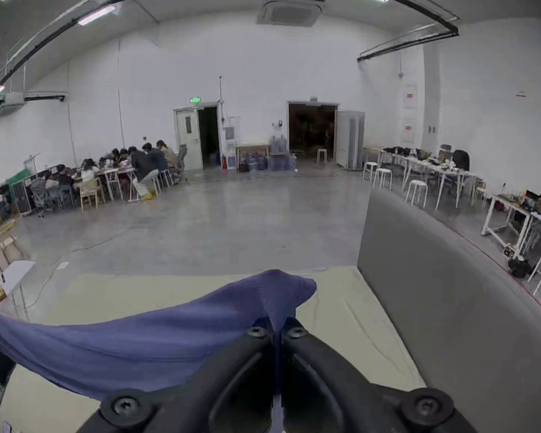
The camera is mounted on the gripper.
Of point <349, 339> and point <315, 121>, is the latter farther from the camera? Return a boolean.
=> True
Which is nearest the camera out of point <414, 380> and point <267, 108>? Reply in plain English.
=> Point <414, 380>.
How distant is point <191, 127> from point <349, 339>? (in metres) Reply in plain English.
=> It comes to 6.83 m.
Camera distance of point <255, 126>? (in metres) Reply in plain English.
=> That's 6.19 m.
How far does the camera sit from point <234, 133>? (in metres) Reply in plain English.
=> That's 6.16 m.
How far does point <191, 127> lie from the point of view of this shot? (in metres) Reply in plain English.
=> The camera is 6.04 m from point <191, 127>.
